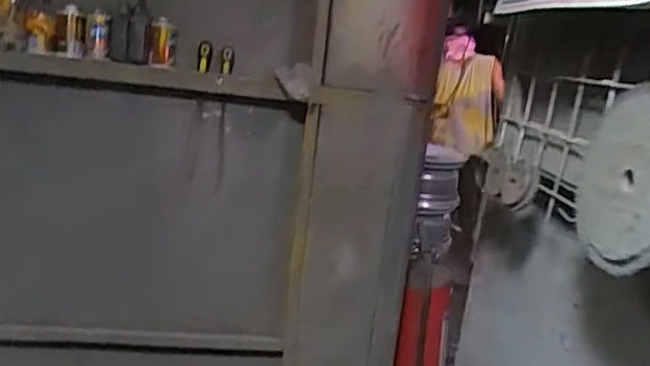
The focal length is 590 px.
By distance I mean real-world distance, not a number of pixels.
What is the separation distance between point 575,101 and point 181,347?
997 millimetres

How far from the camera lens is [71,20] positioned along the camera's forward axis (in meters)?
1.081

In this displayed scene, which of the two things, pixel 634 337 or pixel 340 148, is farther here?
pixel 340 148

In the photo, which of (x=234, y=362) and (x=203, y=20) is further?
(x=234, y=362)

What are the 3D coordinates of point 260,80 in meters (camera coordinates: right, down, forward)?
(-0.123, -0.197, 1.160)

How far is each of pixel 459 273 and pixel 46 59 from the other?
93.9 cm

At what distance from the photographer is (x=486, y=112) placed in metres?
2.451

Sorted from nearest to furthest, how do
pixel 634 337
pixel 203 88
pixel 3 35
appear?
pixel 634 337 → pixel 3 35 → pixel 203 88

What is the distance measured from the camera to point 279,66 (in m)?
1.125

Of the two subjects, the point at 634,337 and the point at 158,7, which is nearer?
the point at 634,337

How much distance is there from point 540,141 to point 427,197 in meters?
1.629

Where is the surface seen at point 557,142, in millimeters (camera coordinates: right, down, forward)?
(225, -39, 564)

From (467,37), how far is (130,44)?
6.227 feet

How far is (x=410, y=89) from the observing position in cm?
115.7

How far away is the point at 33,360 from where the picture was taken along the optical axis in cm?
124.5

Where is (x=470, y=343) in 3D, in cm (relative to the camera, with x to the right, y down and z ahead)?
(19.5, 21.6, 78.3)

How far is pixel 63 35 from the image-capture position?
109.9cm

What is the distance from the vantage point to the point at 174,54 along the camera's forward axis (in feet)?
3.832

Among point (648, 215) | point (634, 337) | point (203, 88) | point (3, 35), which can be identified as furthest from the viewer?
point (203, 88)

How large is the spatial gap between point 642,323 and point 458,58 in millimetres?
2495

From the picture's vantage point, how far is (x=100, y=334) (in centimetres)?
123.3

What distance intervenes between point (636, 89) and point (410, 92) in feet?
2.483

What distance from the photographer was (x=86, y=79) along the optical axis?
1153 mm
